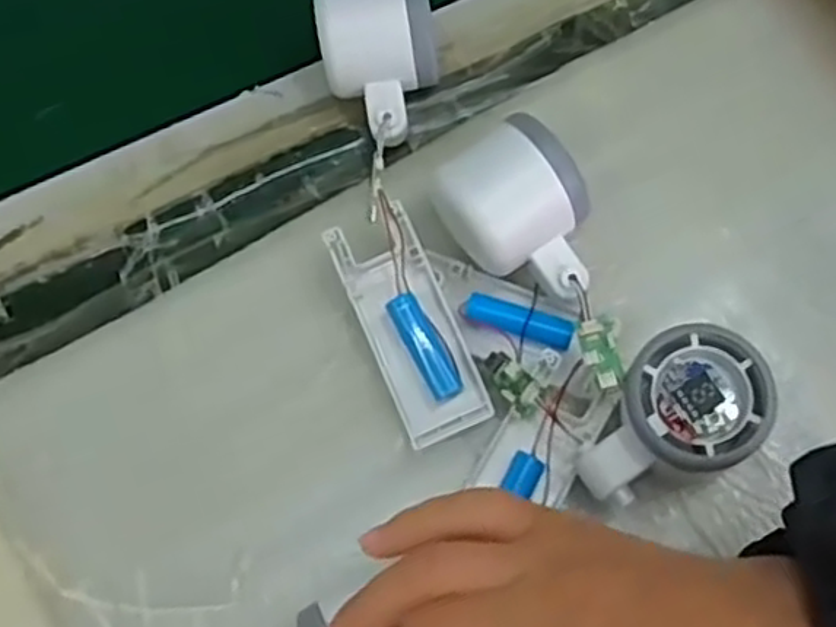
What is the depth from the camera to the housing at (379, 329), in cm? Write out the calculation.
Opposite edges: (338, 227), (432, 446)
Actual span parallel to the image plane ≈ 10.7 cm
Apparent span = √((432 - 338)² + (446 - 227)²) = 238 px
Focal length ≈ 900 px
Depth = focal length · actual span / apparent span = 900 · 10.7 / 238 = 40.5 cm
